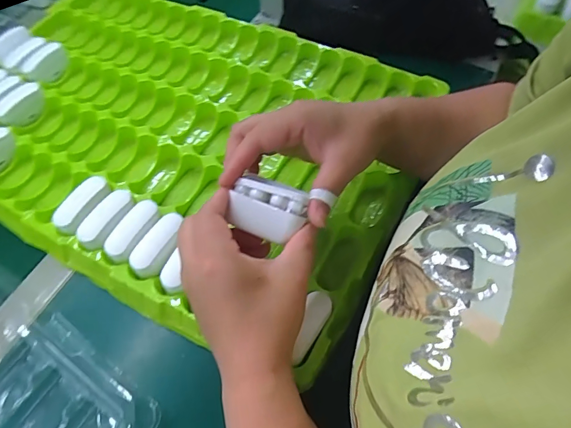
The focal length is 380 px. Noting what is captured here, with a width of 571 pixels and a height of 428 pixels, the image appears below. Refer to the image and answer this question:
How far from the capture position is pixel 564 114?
240mm

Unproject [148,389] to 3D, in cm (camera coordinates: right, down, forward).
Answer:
(-11.5, 14.7, 30.2)

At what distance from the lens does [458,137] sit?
1.213 feet

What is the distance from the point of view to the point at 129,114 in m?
0.445

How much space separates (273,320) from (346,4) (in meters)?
0.398

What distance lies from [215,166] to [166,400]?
23.3cm

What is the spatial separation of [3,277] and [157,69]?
12.27 inches

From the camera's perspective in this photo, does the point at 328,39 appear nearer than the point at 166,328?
No

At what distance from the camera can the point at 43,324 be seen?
312 mm

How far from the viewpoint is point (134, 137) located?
42.5cm

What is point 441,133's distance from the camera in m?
0.357

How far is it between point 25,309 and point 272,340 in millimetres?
235

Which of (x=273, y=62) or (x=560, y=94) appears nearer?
(x=560, y=94)

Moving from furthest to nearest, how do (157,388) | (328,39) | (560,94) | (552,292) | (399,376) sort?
(328,39), (157,388), (560,94), (399,376), (552,292)

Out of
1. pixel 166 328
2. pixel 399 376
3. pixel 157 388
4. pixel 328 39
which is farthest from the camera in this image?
pixel 328 39

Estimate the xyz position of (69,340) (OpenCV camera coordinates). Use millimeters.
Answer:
(-191, 112, 314)

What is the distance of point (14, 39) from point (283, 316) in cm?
51.6

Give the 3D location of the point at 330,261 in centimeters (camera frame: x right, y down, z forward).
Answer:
(4.4, 4.8, 38.0)

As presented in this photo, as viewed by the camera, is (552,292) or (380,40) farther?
(380,40)

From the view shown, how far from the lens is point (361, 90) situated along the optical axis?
0.498 metres

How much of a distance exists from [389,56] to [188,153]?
27.9cm

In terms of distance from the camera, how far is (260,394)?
234mm

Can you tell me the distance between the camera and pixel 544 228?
22.0cm
